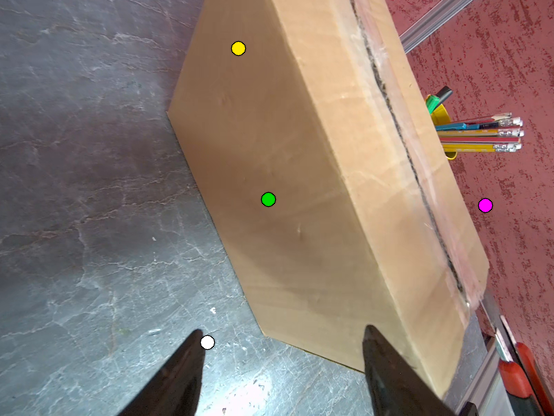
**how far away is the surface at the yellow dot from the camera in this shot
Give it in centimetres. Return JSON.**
{"value_cm": 12.2}

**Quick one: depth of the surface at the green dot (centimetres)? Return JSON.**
{"value_cm": 14.9}

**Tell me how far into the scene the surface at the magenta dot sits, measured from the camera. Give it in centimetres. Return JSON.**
{"value_cm": 52.7}

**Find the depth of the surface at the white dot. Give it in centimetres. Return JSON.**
{"value_cm": 21.0}

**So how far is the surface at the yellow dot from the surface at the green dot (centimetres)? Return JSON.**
{"value_cm": 7.9}

